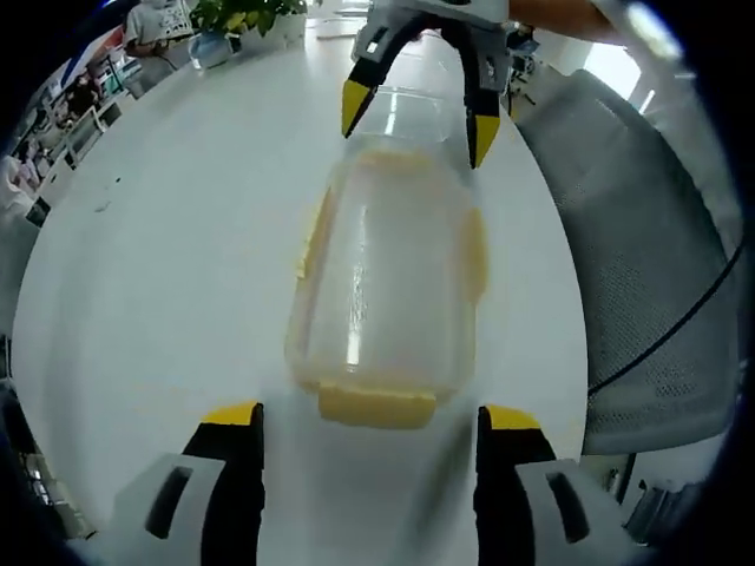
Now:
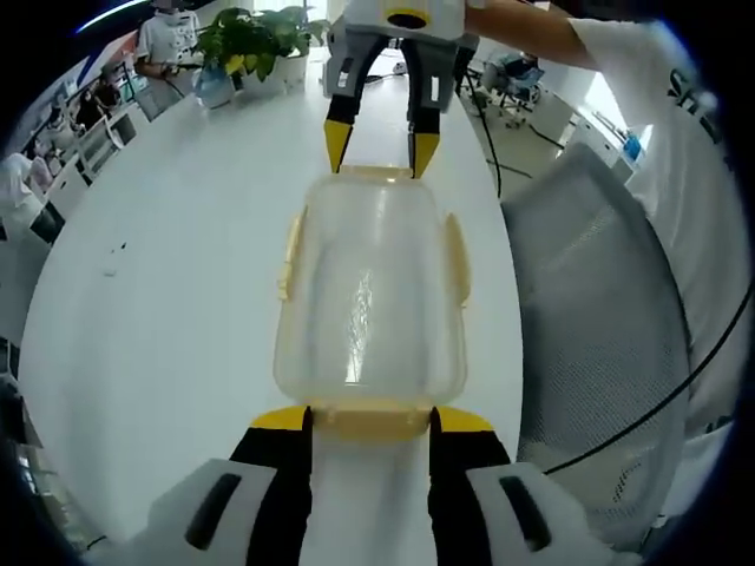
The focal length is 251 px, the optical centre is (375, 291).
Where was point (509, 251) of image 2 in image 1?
[532, 158]
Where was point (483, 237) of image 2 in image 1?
[505, 143]
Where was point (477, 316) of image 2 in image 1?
[518, 203]
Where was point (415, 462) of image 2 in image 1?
[488, 362]
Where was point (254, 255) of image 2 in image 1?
[268, 151]
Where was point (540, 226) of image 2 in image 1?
[557, 140]
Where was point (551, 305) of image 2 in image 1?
[582, 208]
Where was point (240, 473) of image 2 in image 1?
on the gripper
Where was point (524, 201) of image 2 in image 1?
[537, 120]
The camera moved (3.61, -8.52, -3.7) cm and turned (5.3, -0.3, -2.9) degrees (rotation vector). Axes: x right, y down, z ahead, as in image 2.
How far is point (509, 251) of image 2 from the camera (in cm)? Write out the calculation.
In image 1: (532, 158)
Lens distortion: too large to triangulate
Depth by eye ~ 29.0 cm
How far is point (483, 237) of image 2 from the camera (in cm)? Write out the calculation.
In image 1: (505, 143)
Lens distortion: too large to triangulate
Depth by eye ~ 29.5 cm
